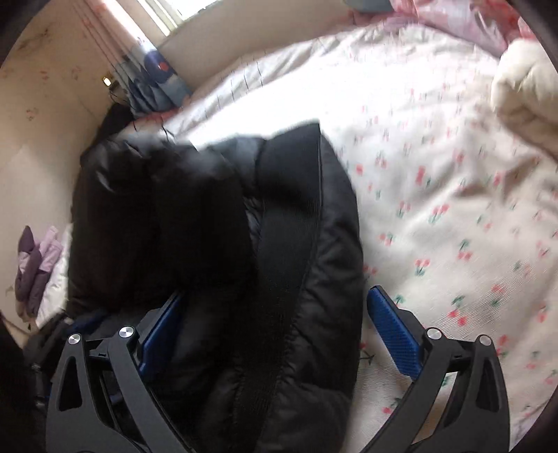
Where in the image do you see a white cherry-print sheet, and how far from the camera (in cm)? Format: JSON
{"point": [436, 209], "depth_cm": 15.1}
